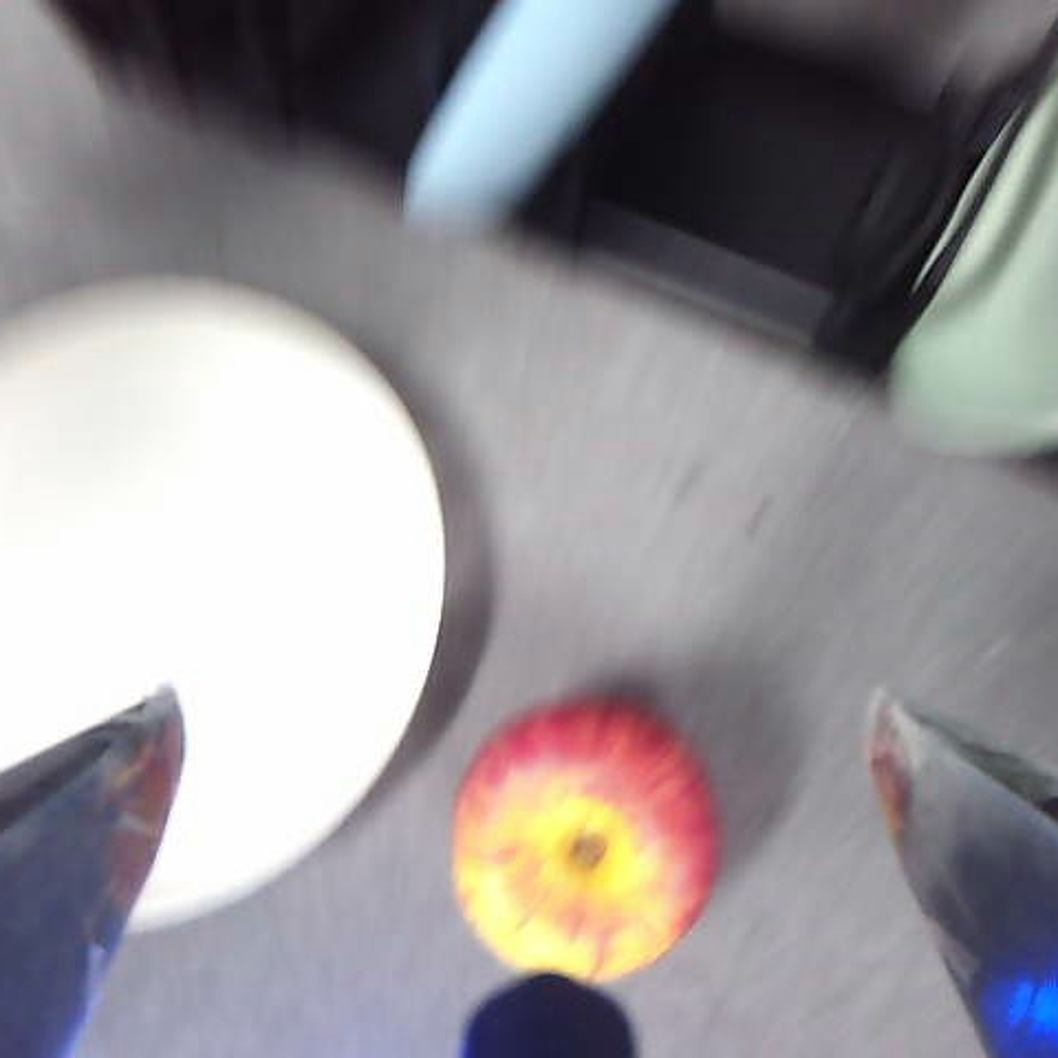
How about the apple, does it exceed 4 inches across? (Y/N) N
